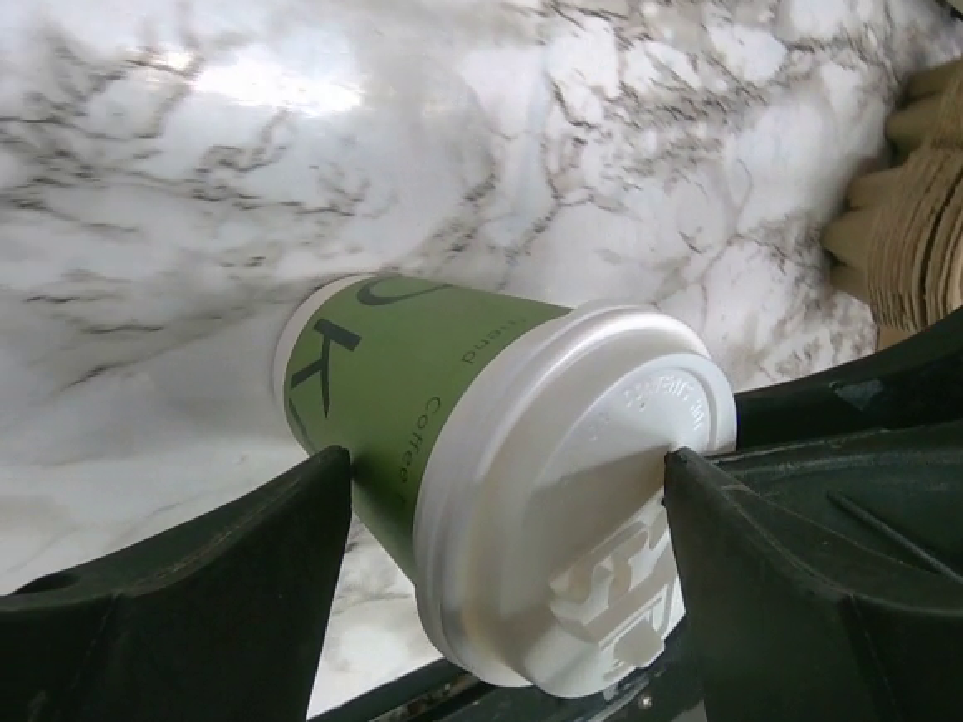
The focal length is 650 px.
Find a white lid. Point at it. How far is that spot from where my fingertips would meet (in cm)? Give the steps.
Where the fingertips would meet: pixel (507, 461), depth ≈ 14.9 cm
White lid: pixel (548, 578), depth ≈ 12.3 cm
Ahead = object depth - fingertip depth = 12.3 - 14.9 = -2.6 cm
Right of the fingertips ≈ 0.9 cm
Down from the fingertips ≈ 1.9 cm
Total distance = sqrt(ahead^2 + right^2 + down^2) = sqrt((-2.6)^2 + 0.9^2 + 1.9^2) = 3.3 cm
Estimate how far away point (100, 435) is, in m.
0.17
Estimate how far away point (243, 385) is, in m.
0.20
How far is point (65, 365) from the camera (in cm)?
16.2
